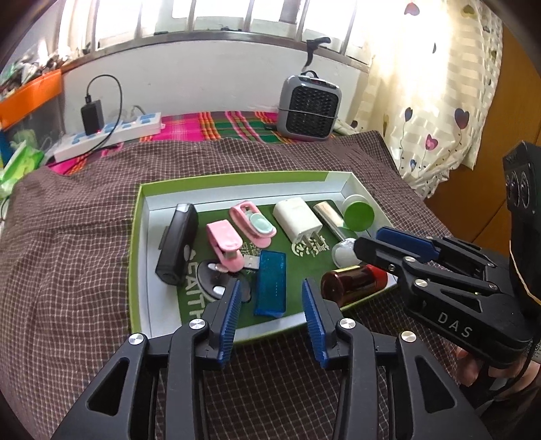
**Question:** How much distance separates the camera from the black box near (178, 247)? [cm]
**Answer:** 13.9cm

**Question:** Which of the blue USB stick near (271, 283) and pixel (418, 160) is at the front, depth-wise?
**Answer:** the blue USB stick near (271, 283)

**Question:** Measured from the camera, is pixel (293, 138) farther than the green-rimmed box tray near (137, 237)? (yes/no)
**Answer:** yes

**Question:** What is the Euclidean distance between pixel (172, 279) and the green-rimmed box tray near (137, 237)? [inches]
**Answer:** 1.7in

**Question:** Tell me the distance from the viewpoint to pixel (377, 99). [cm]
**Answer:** 48.0cm

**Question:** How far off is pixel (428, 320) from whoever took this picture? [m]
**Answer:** 0.073m

